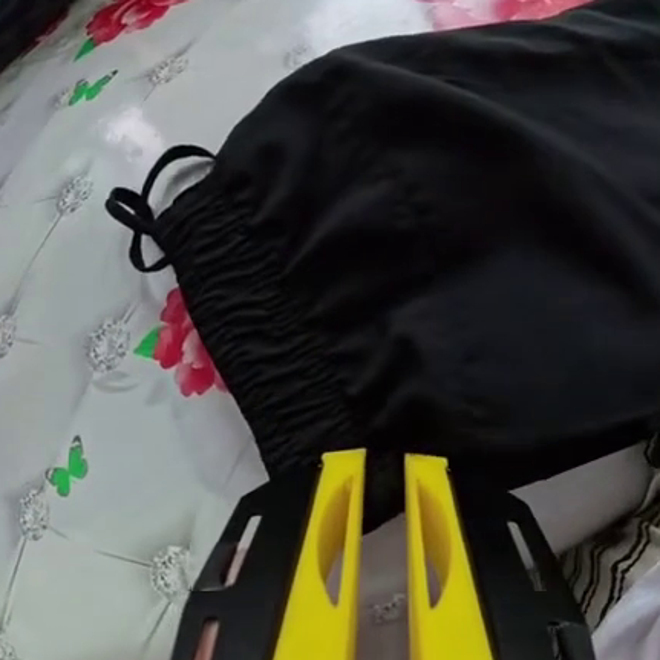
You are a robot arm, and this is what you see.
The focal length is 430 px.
How far off is point (161, 380) from whoever took this picture in m?

0.360

Work out how far point (88, 555) is from the camera's viewpoint. Use m.

0.324

Say which is nearer to the lens: point (92, 421) or point (158, 552).

point (158, 552)

